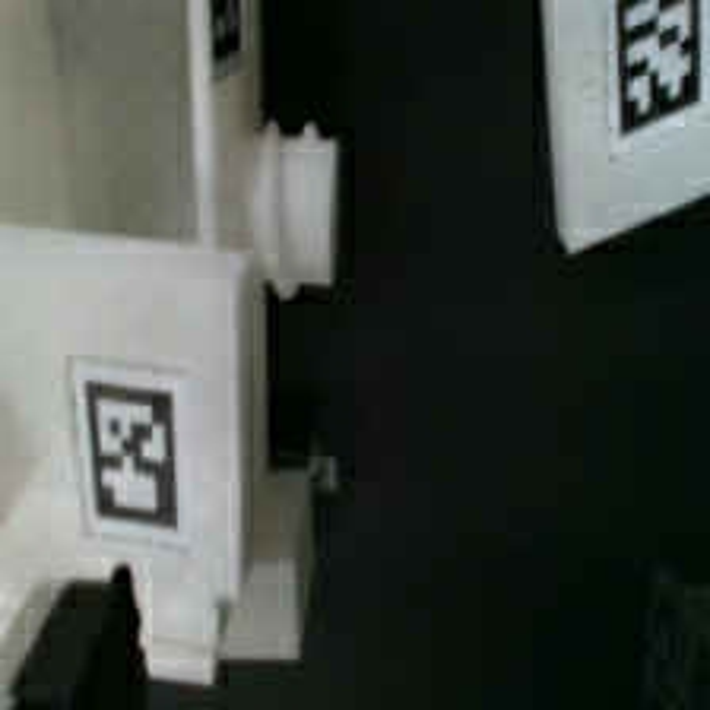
(1) Say how far the spot at pixel (194, 660) is from the spot at pixel (584, 410).
A. 20 cm
B. 8 cm
C. 30 cm
D. 13 cm
Solution: D
(2) Tell me how far into the scene the spot at pixel (419, 30) sits, measured from the camera.
A. 30 cm
B. 64 cm
C. 14 cm
Solution: C
(3) Range to the spot at pixel (150, 572)?
A. 24 cm
B. 12 cm
Solution: B
(4) Checking: how far is the spot at pixel (283, 343) from my camera right now?
A. 31 cm
B. 17 cm
Solution: B
(5) is the short round peg seen at (293, 198) behind the spot at pixel (556, 486) depth-wise
A. No
B. Yes
Solution: A
(6) How far away does the spot at pixel (194, 660) sit from the point where this was shot?
A. 8 cm
B. 4 cm
C. 3 cm
D. 13 cm
Solution: D
(7) Estimate depth: the spot at pixel (584, 410).
A. 9 cm
B. 17 cm
Solution: B
(8) What depth does the camera see the spot at pixel (606, 632) at?
A. 11 cm
B. 18 cm
Solution: B
